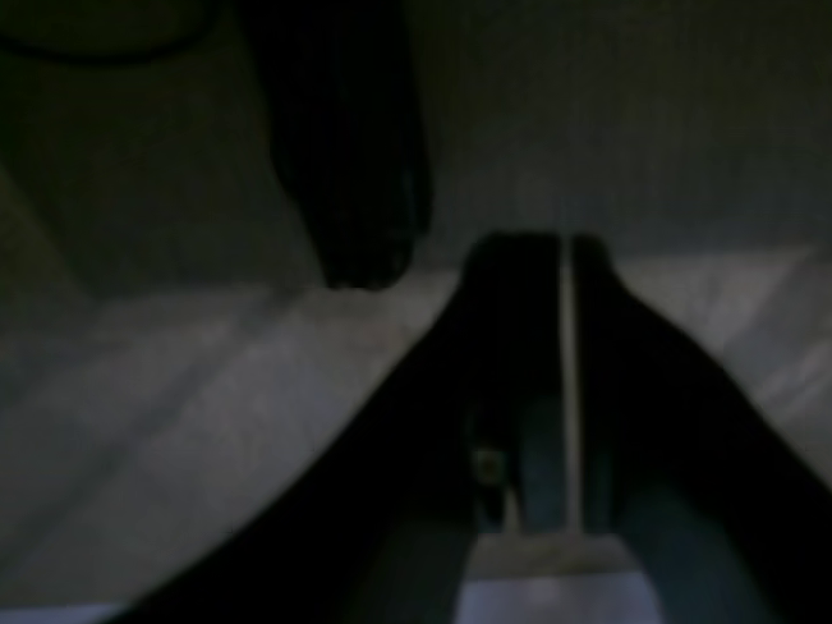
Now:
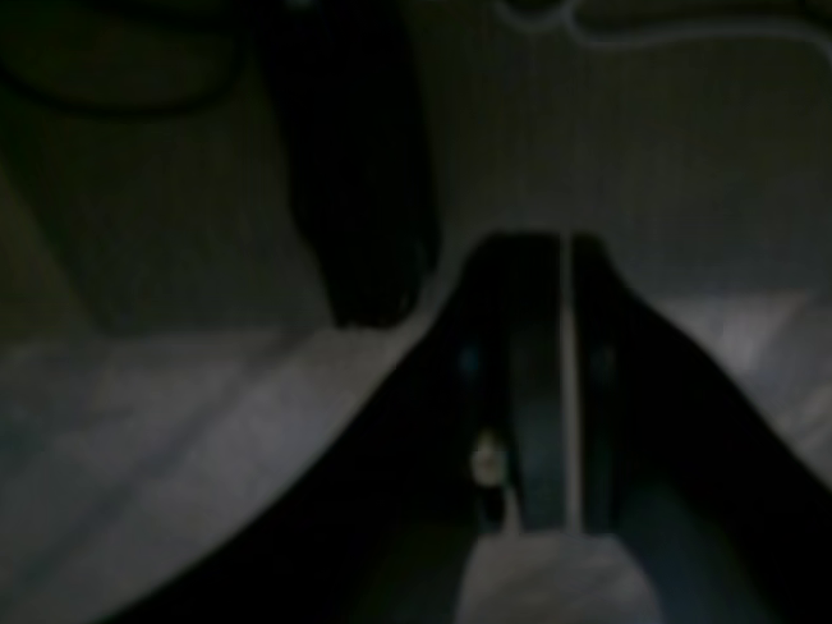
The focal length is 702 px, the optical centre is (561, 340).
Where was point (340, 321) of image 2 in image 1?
[331, 281]
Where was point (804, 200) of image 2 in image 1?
[808, 151]
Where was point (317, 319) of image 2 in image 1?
[307, 276]
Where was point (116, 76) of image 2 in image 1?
[87, 22]
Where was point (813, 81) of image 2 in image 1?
[821, 25]
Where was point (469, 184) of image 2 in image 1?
[462, 136]
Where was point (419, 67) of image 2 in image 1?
[407, 11]
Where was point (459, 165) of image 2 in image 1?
[451, 116]
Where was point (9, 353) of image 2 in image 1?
out of view
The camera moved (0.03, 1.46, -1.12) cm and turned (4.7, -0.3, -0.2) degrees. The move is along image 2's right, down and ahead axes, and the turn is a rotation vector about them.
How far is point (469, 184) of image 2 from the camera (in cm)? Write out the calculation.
Match in image 1: (462, 136)
Lens distortion: small
With the camera's turn undone = (462, 136) rotated by (-4.7, 0.3, 0.2) degrees = (468, 197)
Shift in y = 197 - 184 = 13 px
Pixels from centre = 197 - 340 = -143 px
Depth = (focal length × move down - pixels from centre × move ahead) / shift = (702 × 1.46 - (-143) × (-1.12)) / 13 = (1024.92 - 160.16) / 13 = 864.76 / 13 = 66.5 cm
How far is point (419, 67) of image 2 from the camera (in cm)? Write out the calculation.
Match in image 1: (407, 11)
Lens distortion: small
With the camera's turn undone = (407, 11) rotated by (-4.7, 0.3, 0.2) degrees = (417, 79)
Shift in y = 79 - 67 = 12 px
Pixels from centre = 79 - 340 = -261 px
Depth = (focal length × move down - pixels from centre × move ahead) / shift = (702 × 1.46 - (-261) × (-1.12)) / 12 = (1024.92 - 292.32) / 12 = 732.6 / 12 = 61.1 cm
